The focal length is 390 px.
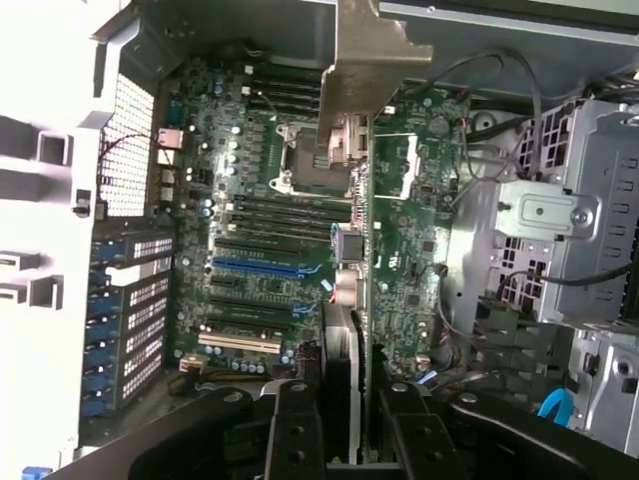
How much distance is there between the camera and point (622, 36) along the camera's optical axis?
0.267 metres

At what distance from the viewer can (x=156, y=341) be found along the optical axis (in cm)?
39.2

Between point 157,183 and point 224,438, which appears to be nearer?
point 224,438

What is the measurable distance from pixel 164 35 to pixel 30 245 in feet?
0.926

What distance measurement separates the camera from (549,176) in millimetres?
351

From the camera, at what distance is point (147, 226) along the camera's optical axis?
0.368 meters

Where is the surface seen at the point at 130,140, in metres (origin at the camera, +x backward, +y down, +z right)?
(-0.330, -0.088, -0.159)

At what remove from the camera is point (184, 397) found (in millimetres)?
364

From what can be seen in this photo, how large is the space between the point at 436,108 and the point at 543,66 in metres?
0.102

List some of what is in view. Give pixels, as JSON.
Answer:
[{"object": "gpu", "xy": [348, 246]}]

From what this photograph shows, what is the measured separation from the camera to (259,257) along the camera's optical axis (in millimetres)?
411

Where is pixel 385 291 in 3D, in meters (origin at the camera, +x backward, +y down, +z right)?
(-0.413, 0.049, 0.071)

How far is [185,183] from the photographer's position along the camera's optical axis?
401mm

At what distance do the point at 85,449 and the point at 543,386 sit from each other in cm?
37.0

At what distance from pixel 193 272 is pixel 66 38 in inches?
11.22

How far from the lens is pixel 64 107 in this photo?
16.55 inches

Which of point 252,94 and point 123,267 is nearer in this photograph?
point 123,267

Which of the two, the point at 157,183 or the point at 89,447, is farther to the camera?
the point at 157,183
